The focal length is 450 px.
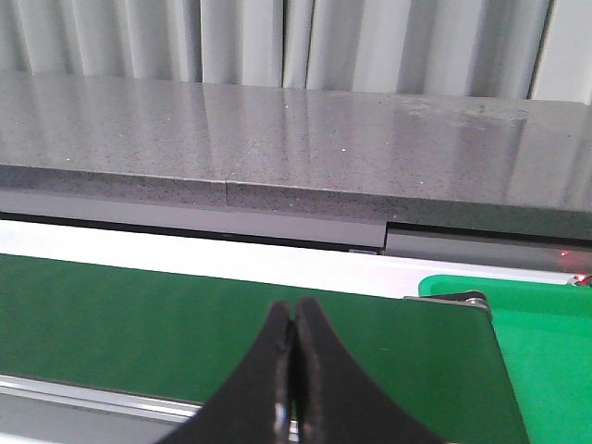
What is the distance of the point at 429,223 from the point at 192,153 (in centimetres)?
36.9

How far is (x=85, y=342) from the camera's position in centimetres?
37.3

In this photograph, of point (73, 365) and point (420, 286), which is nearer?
point (73, 365)

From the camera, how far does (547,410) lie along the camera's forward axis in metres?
0.400

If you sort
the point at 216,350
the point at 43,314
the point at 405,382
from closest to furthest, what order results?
1. the point at 405,382
2. the point at 216,350
3. the point at 43,314

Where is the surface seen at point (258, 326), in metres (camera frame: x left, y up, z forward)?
(0.030, -0.099, 0.393)

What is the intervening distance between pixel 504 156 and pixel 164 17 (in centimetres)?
86.2

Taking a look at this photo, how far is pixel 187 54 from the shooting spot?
1146mm

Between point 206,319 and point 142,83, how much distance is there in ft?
2.943

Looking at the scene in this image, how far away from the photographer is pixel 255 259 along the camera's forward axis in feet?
2.012

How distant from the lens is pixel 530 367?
445 millimetres

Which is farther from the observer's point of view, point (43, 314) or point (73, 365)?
point (43, 314)

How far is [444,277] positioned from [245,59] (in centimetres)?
81.2

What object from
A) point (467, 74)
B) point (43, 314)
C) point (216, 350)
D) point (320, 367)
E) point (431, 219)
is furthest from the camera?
point (467, 74)

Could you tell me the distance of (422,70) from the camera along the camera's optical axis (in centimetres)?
112.0

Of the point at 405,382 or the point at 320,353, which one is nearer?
the point at 320,353

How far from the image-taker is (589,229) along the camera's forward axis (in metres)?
0.562

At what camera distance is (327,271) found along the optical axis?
59.0 cm

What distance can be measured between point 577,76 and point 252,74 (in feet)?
2.493

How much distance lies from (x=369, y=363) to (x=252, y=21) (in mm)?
934

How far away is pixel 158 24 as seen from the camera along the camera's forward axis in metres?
1.142

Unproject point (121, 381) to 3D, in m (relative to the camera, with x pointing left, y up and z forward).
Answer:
(0.126, -0.125, 0.338)

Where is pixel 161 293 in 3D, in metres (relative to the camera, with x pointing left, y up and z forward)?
(0.125, -0.078, 0.432)
